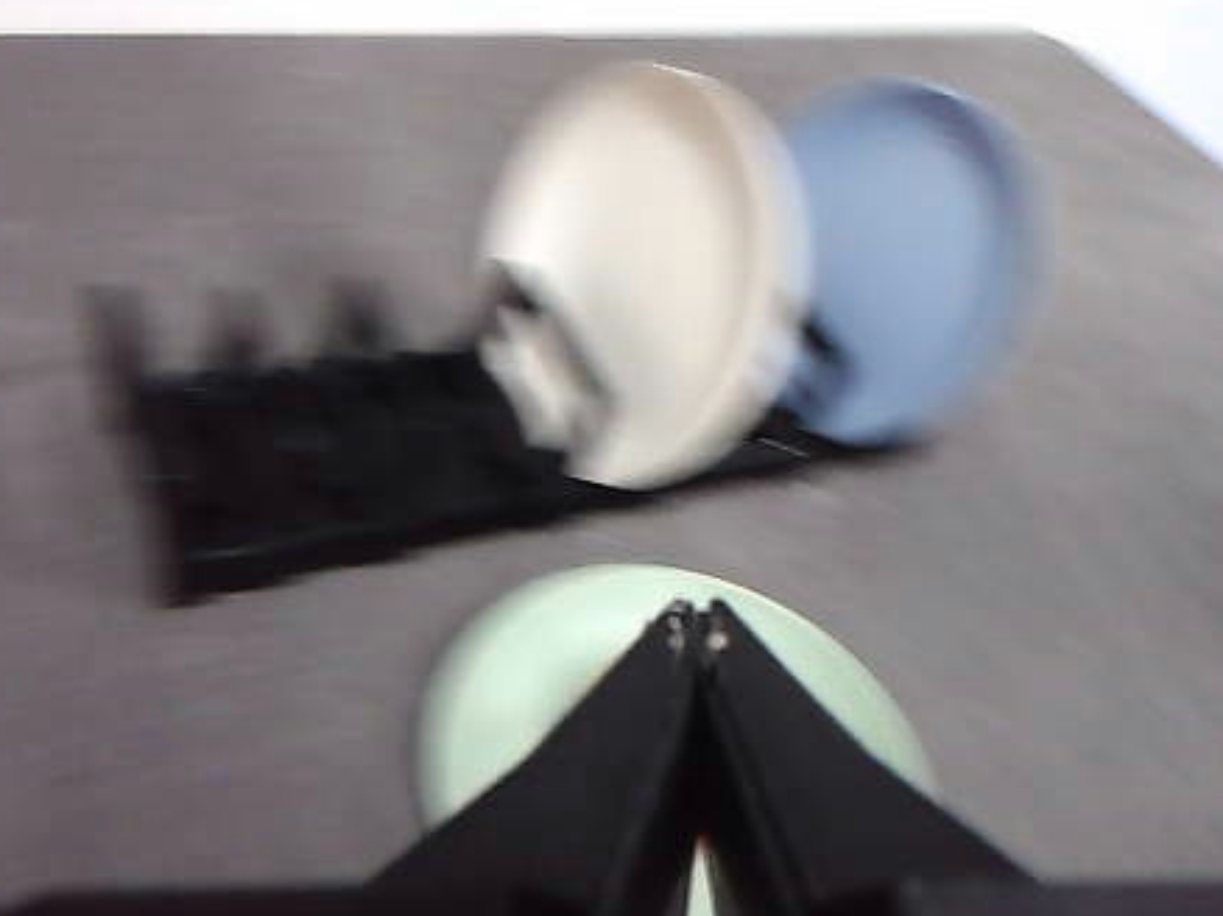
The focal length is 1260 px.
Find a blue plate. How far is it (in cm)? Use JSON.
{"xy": [914, 247], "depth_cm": 68.1}
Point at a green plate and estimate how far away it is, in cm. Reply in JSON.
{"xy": [506, 680], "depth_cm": 52.8}
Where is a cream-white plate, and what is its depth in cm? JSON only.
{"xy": [635, 261], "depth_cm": 63.6}
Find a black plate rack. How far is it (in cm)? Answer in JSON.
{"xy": [314, 459], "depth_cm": 58.0}
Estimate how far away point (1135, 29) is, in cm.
135.1
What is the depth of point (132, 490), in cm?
56.6
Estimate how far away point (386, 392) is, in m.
0.635
